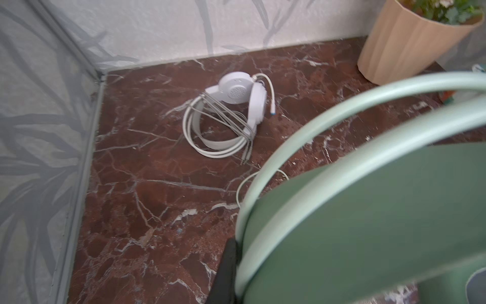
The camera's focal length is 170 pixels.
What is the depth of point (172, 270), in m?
0.322
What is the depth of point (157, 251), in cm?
33.5
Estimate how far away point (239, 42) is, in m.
0.610
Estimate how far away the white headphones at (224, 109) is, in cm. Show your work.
True span ≈ 16.6 cm
Endpoints: (200, 95), (256, 127)
Span in the image = √((256 - 200)² + (127 - 95)²) = 64 px
Depth = focal length · true span / span in the image = 170 · 16.6 / 64 = 44.1 cm
